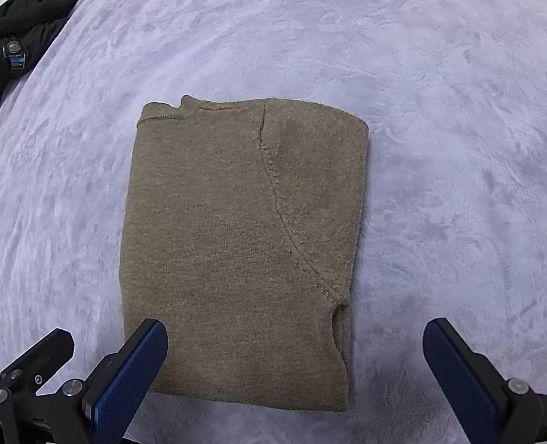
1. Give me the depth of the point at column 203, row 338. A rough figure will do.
23 cm
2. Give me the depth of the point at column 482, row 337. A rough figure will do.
20 cm
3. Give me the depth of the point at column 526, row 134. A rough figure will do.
23 cm
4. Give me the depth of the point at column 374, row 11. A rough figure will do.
30 cm
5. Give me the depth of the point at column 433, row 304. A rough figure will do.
22 cm
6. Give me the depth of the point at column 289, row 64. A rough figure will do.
32 cm
